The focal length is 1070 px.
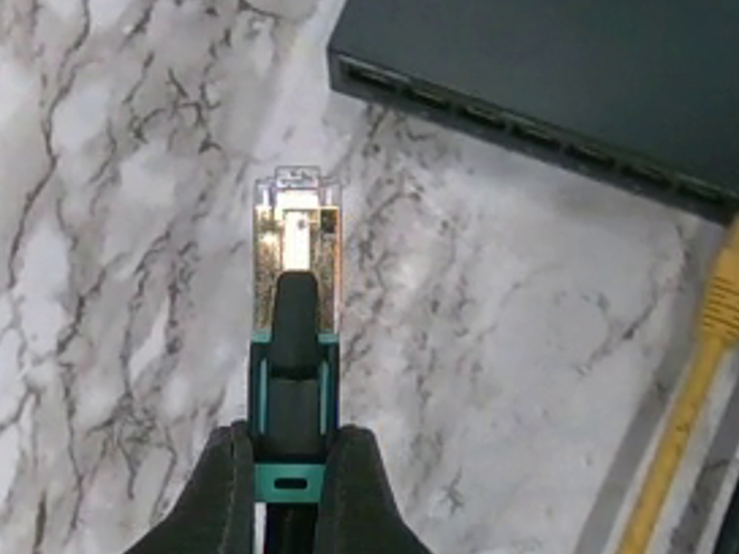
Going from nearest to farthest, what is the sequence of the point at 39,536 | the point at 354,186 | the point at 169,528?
the point at 169,528 → the point at 39,536 → the point at 354,186

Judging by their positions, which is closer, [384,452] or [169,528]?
[169,528]

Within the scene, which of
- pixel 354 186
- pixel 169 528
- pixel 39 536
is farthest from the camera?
pixel 354 186

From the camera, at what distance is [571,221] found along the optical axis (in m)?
0.278

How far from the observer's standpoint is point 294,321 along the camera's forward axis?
134 millimetres

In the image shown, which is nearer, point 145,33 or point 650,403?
point 650,403

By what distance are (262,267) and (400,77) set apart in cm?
13.3

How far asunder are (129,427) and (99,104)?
8.8 cm

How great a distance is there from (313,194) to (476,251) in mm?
139

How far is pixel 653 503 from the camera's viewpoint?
240 millimetres

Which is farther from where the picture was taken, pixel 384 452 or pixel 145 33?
pixel 145 33

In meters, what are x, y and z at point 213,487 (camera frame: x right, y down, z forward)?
(-0.017, 0.024, 0.118)

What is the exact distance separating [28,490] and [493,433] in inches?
4.57

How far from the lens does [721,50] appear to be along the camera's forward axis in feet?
0.862

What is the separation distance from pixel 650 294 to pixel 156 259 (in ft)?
0.417

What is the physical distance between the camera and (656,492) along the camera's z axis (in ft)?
0.791

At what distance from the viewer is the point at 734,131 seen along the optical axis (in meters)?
0.257

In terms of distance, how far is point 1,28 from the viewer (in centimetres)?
29.3

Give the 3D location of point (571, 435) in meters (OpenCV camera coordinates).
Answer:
(0.050, 0.039, 0.263)

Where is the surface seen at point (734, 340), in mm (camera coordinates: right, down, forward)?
(86, 15, 253)

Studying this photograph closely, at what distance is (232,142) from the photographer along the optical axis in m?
0.284

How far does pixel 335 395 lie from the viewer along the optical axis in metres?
0.139

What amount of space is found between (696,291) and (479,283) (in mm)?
55
